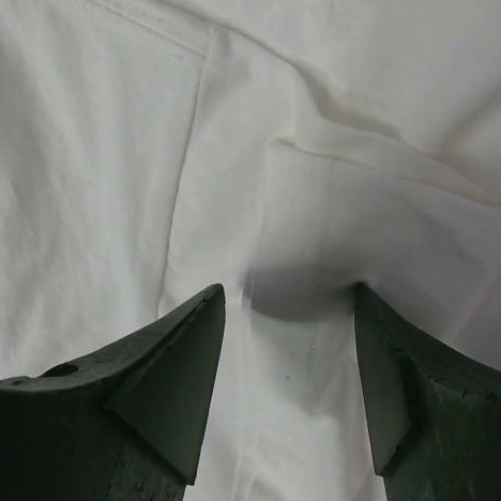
* **gripper advance to level with the white cloth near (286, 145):** 32 millimeters
